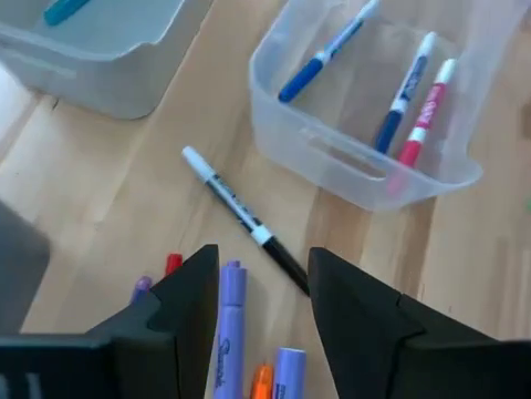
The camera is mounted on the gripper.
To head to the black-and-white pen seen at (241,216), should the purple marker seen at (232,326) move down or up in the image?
up
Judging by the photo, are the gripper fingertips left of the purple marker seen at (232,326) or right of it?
right
